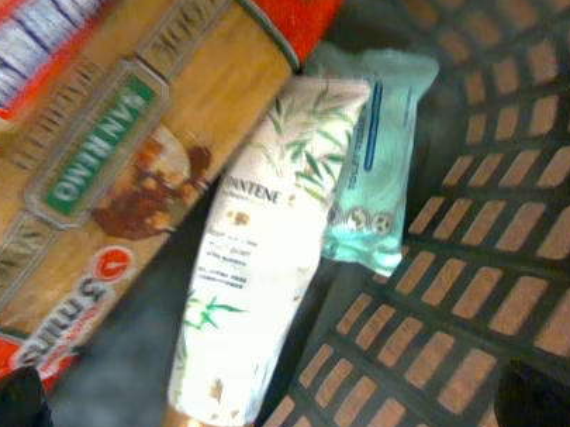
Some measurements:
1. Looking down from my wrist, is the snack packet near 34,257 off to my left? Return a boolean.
true
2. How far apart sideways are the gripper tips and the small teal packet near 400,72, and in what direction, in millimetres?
right 71 mm
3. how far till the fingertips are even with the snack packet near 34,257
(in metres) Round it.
0.10 m
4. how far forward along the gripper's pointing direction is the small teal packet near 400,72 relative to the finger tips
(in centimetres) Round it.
20 cm
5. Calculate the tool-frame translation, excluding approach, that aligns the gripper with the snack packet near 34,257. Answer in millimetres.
left 104 mm / down 27 mm
